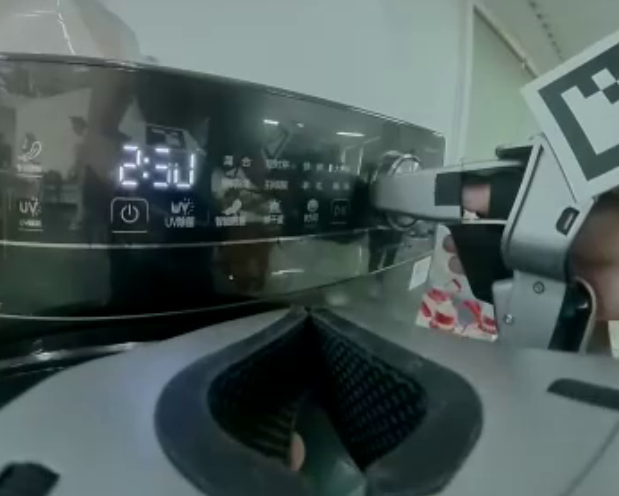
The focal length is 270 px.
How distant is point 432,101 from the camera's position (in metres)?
1.307

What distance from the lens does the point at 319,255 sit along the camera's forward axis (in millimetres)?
195

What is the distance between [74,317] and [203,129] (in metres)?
0.120

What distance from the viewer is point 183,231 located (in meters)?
0.135

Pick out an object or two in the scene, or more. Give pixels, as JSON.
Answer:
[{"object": "dial", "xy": [398, 176]}]

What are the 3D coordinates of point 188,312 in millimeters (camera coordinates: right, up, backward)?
(-69, -39, -151)

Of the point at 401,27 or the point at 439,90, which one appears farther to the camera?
the point at 439,90

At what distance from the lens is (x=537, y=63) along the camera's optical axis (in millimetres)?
2346

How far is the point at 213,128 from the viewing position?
0.126m

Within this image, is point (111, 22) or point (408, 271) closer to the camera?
point (111, 22)

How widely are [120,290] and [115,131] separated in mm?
80

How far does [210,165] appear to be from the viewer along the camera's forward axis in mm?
132

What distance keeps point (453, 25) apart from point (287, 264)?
197.5 cm

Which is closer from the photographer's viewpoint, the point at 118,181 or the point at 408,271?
the point at 118,181

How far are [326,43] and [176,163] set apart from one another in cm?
105.8

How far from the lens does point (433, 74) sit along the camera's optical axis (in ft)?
4.098

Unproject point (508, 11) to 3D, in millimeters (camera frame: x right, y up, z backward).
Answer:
(1949, 2078, -1569)

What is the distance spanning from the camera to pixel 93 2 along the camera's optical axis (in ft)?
0.399
